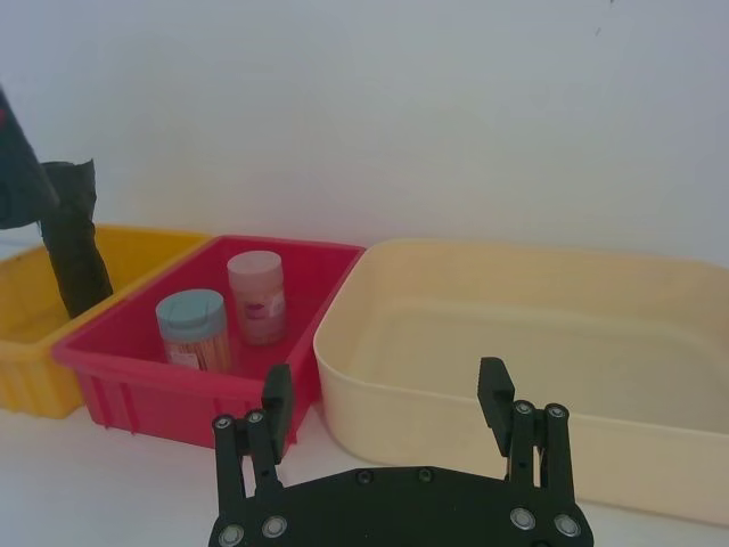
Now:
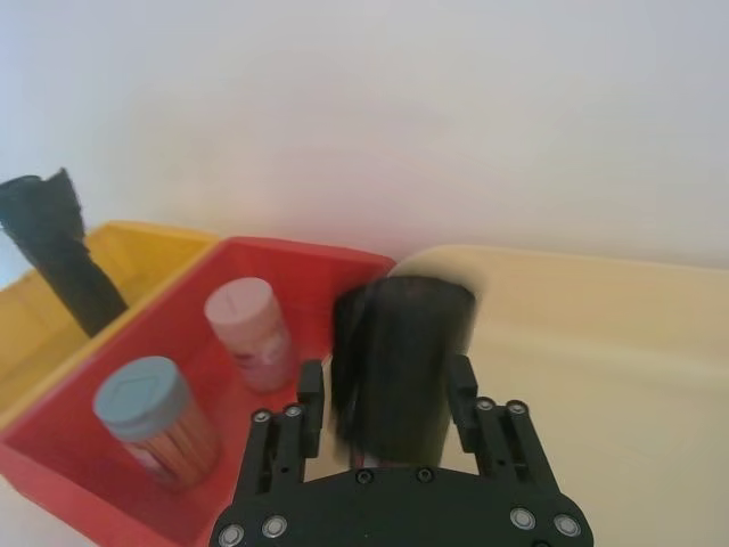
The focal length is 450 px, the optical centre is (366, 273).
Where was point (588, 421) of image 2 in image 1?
[494, 337]
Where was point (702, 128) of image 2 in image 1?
[541, 155]
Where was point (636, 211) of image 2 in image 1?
[509, 209]
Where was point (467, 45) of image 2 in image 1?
[406, 96]
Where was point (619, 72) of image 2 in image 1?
[496, 119]
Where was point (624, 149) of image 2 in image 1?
[501, 168]
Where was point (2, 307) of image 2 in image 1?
out of view
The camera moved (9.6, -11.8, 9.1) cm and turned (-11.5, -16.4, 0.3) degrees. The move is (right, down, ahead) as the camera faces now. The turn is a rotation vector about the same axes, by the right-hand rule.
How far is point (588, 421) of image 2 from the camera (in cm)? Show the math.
In image 1: (494, 337)
Lens distortion: small
Without the rotation = (494, 337) rotated by (11.5, 16.4, -0.3) degrees = (649, 247)
Shift in y = 247 - 421 = -174 px
Pixels from centre = 247 - 273 = -26 px
Depth = (focal length * move down - pixels from centre * move ahead) / shift = (450 * (-11.8) - (-26) * 9.1) / (-174) = (-5310 - (-236.6)) / (-174) = -5073.4 / (-174) = 29.2 cm
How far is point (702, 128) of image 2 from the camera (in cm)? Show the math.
In image 1: (541, 155)
Lens distortion: small
Without the rotation = (541, 155) rotated by (11.5, 16.4, -0.3) degrees = (738, 16)
Shift in y = 16 - 128 = -112 px
Pixels from centre = 16 - 273 = -257 px
Depth = (focal length * move down - pixels from centre * move ahead) / shift = (450 * (-11.8) - (-257) * 9.1) / (-112) = (-5310 - (-2338.7)) / (-112) = -2971.3 / (-112) = 26.5 cm
